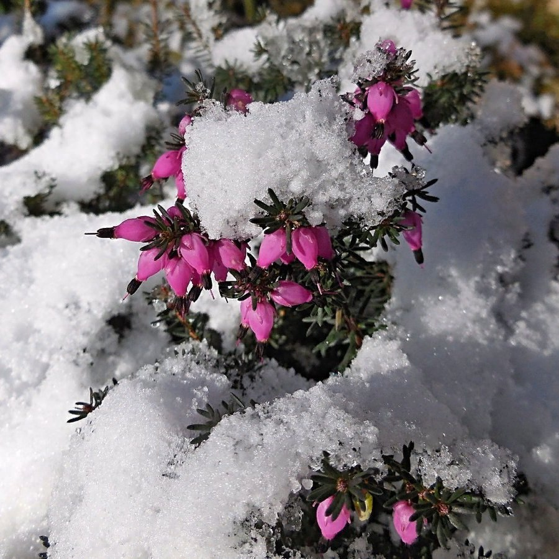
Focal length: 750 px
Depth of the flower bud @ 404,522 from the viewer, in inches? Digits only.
4.1
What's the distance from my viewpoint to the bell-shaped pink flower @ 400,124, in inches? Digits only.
4.4
